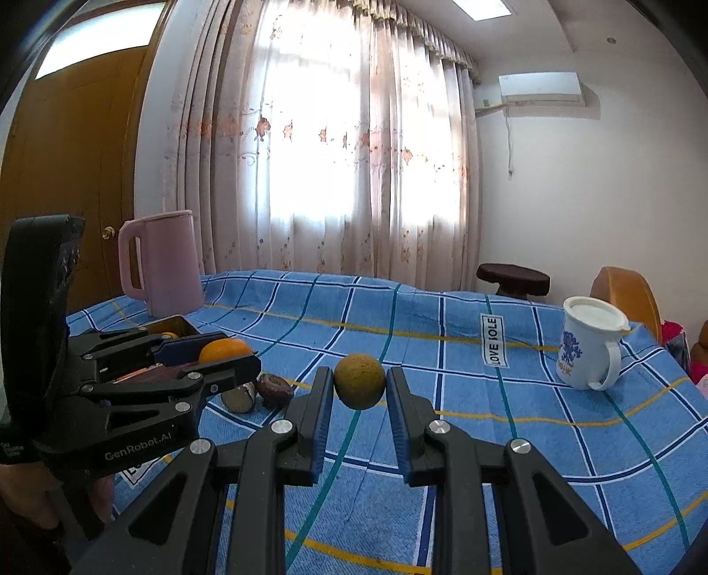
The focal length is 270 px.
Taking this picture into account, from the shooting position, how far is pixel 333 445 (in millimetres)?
207

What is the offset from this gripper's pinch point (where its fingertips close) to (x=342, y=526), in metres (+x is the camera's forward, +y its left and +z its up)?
(0.004, 0.010, -0.107)

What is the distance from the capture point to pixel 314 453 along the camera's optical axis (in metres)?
0.071

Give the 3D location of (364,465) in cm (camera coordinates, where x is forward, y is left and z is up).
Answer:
(18.5, -0.6, -12.6)

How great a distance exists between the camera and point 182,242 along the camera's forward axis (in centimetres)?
46.1

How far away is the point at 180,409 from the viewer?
90 mm

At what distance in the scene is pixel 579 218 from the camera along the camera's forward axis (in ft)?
5.255

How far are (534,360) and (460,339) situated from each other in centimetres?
11.7

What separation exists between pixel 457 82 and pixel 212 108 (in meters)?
2.106

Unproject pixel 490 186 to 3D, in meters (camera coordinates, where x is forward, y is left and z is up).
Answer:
(2.158, -1.253, 1.105)

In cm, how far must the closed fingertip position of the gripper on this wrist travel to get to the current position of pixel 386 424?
12.8

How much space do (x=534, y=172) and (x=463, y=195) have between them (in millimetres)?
743

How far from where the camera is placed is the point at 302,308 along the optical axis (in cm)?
47.1

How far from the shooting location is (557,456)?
16.2cm

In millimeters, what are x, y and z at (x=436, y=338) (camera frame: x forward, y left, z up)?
(383, -116, -49)

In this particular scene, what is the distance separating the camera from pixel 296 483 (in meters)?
0.065

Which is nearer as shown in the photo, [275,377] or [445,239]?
[275,377]

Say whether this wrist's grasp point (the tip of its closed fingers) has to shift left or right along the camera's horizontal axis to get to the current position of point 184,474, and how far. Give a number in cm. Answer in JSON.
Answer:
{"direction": "left", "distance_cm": 4.7}

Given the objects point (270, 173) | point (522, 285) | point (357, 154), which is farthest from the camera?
point (522, 285)

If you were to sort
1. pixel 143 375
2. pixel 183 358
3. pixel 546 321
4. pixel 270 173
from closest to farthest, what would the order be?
pixel 183 358 → pixel 143 375 → pixel 546 321 → pixel 270 173

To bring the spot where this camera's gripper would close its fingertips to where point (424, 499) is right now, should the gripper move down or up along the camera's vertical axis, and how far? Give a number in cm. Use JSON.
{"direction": "down", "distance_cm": 10.0}

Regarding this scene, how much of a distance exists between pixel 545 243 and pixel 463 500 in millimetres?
2519

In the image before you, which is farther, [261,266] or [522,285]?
[522,285]

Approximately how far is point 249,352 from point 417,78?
220.0cm

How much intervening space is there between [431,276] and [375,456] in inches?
79.31

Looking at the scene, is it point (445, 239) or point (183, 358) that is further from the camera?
point (445, 239)

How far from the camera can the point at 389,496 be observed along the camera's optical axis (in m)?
0.156
